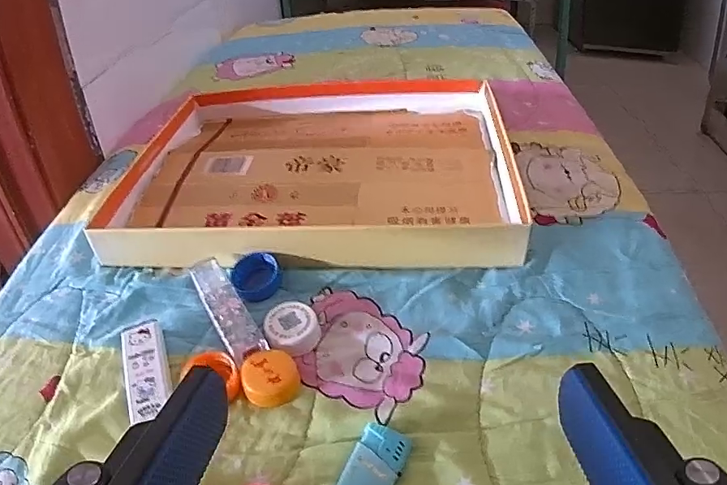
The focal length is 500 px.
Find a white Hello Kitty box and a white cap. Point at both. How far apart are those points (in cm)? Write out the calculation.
White Hello Kitty box: pixel (144, 373), depth ≈ 23.7 cm
White cap: pixel (291, 326), depth ≈ 25.9 cm
Offset in the image plane ≈ 8.4 cm
Depth offset = 25.9 - 23.7 = 2.2 cm
Straight-line distance = sqrt(offset in the image plane^2 + depth offset^2) = sqrt(8.4^2 + 2.2^2) = 8.7 cm
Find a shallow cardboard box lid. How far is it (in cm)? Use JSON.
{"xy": [313, 249], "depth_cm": 30.0}
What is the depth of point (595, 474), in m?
0.090
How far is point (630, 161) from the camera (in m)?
1.413
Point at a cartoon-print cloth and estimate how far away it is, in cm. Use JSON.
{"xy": [564, 318], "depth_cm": 27.1}
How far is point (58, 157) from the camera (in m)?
0.393
